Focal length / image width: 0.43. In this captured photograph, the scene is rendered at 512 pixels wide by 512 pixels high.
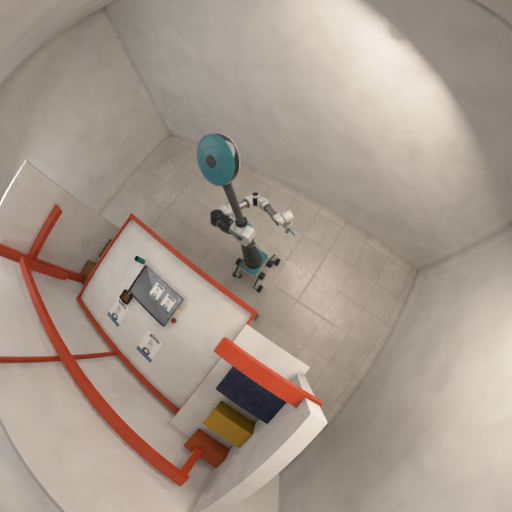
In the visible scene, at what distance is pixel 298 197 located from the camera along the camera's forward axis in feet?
10.16

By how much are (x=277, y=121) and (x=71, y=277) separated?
3.43 meters

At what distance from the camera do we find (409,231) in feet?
7.14

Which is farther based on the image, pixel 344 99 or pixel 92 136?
pixel 92 136

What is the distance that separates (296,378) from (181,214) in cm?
274.6

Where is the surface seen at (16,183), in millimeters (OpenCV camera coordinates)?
(-2527, -765, 1241)

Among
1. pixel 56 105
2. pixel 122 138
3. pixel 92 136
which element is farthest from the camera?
pixel 122 138

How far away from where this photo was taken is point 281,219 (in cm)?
157.5

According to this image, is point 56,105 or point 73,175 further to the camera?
point 73,175

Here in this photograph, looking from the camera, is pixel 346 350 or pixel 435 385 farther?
pixel 346 350

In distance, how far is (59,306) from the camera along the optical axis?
5.708 ft

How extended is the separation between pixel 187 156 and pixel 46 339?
3489mm

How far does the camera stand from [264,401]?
1248mm

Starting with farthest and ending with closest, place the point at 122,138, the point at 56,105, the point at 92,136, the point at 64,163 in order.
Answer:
the point at 122,138, the point at 92,136, the point at 64,163, the point at 56,105

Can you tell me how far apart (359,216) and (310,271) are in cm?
98.3

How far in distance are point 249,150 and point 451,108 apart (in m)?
2.60

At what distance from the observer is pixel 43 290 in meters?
1.67

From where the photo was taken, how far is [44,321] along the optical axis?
1.23 meters

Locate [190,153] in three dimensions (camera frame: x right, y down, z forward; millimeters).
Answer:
(-1179, -1845, 3571)

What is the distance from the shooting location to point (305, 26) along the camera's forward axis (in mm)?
934

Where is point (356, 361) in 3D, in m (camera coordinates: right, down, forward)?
(1.275, 1.339, 2.388)

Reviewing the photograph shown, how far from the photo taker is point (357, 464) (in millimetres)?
1167

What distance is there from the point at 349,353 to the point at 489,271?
1890 mm
